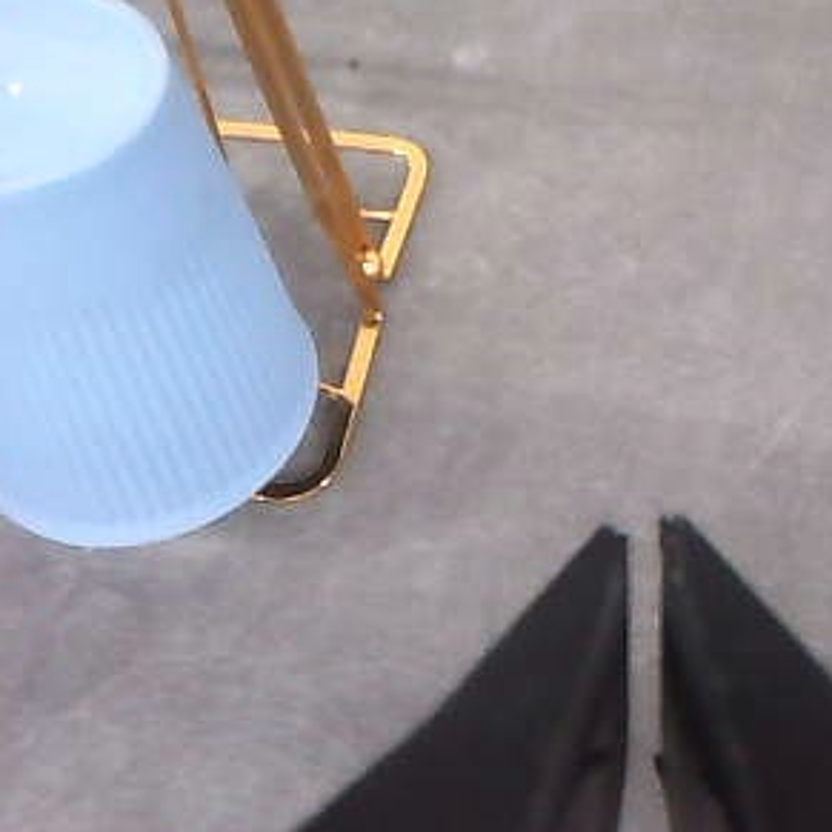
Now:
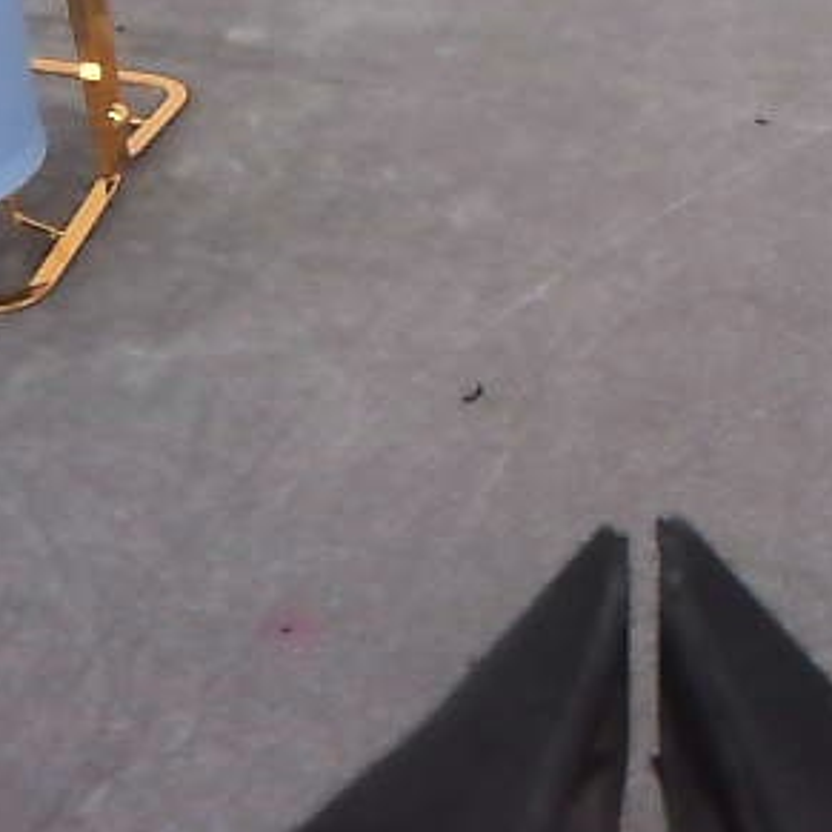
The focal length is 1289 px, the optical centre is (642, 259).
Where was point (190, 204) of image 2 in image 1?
[447, 330]
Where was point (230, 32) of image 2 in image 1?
[457, 54]
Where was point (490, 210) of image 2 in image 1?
[731, 310]
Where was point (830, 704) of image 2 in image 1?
on the gripper
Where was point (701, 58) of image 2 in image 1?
out of view
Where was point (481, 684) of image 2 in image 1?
on the gripper
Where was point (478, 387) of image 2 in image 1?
hidden
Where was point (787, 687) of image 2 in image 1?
on the gripper
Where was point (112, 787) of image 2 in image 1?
out of view
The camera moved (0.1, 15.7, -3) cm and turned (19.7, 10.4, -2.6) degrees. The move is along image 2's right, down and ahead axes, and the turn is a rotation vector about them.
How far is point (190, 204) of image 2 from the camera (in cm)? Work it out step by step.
Same point in image 1: (447, 330)
Lens distortion: small
With the camera's turn undone = (447, 330) rotated by (-19.7, -10.4, 2.6) degrees = (153, 803)
Disparity in y = 803 - 204 = 599 px
Pixels from centre = 803 - 259 = 544 px
Depth = (focal length * move down - pixels from centre * move ahead) / disparity = (1289 * 15.7 - 544 * (-3)) / 599 = (20237.3 - (-1632)) / 599 = 21869.3 / 599 = 36.5 cm
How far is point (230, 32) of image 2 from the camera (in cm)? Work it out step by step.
Same point in image 1: (457, 54)
Lens distortion: small
With the camera's turn undone = (457, 54) rotated by (-19.7, -10.4, 2.6) degrees = (205, 489)
Disparity in y = 489 - 32 = 457 px
Pixels from centre = 489 - 259 = 230 px
Depth = (focal length * move down - pixels from centre * move ahead) / disparity = (1289 * 15.7 - 230 * (-3)) / 457 = (20237.3 - (-690)) / 457 = 20927.3 / 457 = 45.8 cm
